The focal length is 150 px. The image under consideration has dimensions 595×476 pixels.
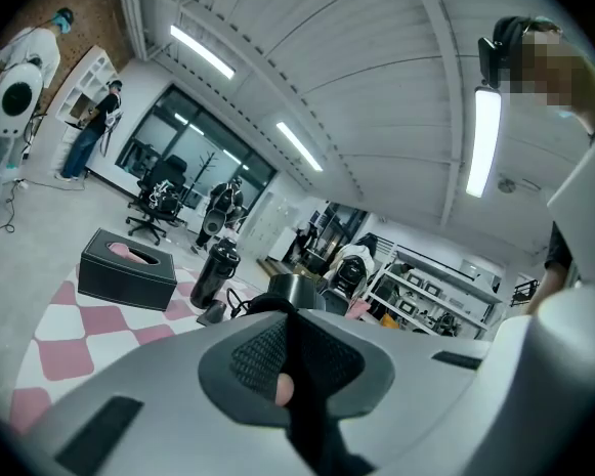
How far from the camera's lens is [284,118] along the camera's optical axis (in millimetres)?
2440

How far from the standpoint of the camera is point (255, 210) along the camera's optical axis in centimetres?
415.3

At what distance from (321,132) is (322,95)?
694 mm

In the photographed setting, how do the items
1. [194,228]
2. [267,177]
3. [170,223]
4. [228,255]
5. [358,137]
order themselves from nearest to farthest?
[228,255] → [358,137] → [170,223] → [194,228] → [267,177]

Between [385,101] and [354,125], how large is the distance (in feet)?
2.031

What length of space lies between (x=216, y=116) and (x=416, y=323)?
18.092 feet

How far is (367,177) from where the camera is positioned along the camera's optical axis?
2.822 m

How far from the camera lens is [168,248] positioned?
1867mm

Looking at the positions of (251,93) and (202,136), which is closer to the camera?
(251,93)

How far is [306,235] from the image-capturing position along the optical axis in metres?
4.858

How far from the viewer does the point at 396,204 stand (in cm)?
294.3

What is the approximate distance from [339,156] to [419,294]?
277.2cm

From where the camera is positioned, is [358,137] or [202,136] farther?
[202,136]

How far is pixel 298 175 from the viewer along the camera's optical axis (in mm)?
4382

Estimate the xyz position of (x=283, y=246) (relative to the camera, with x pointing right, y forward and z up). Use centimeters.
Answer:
(-41.9, 450.1, -24.2)

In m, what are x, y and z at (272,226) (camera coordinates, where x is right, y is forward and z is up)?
(-0.677, 4.219, 0.309)

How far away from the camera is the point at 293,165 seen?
408.9 centimetres

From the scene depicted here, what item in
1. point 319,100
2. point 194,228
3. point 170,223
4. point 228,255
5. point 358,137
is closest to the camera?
point 228,255

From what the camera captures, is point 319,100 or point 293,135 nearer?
point 319,100

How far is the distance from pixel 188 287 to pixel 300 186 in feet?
14.959

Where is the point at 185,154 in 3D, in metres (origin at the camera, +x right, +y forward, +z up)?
(-2.505, 2.747, 1.890)

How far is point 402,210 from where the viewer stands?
9.714 ft

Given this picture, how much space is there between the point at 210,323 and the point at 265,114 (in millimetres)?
3496
